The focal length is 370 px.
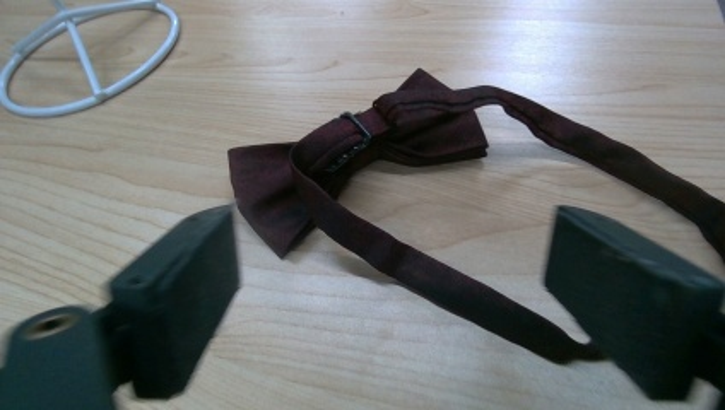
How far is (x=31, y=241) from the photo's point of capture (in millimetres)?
189

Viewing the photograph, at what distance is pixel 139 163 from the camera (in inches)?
8.27

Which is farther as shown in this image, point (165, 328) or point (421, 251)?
point (421, 251)

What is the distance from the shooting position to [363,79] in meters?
0.224

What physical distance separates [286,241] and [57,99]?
0.219 m

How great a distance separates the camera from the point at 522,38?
0.225 meters

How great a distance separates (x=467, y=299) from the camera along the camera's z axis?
142mm

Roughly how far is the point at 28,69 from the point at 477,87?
33.1cm

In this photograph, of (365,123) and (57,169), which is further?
(57,169)

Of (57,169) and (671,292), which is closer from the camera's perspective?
(671,292)

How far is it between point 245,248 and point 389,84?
0.407 feet

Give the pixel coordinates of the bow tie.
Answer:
(359, 161)

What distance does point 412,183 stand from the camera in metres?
0.177

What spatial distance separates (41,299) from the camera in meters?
0.169

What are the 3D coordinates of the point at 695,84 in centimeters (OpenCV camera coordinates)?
(16.9, -6.1, 18.7)

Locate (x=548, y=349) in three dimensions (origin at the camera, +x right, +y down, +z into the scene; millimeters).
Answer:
(66, 51, 130)

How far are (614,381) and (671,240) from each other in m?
0.063

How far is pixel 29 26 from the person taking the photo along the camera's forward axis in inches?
12.72
